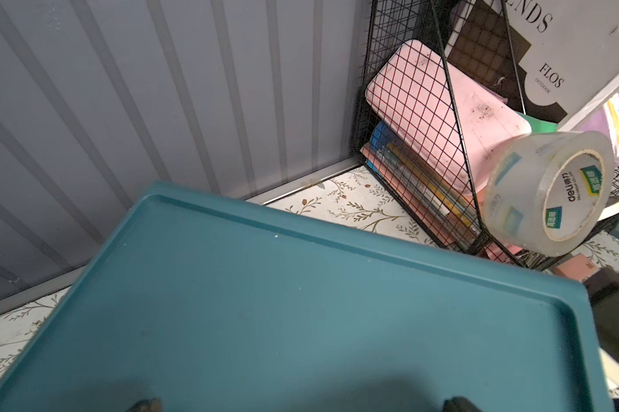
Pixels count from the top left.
The estimated width of the tape roll at <549, 186> is 11.7 centimeters.
Along the camera's viewing axis, the tape roll at <549, 186> is 25.4 centimeters out.
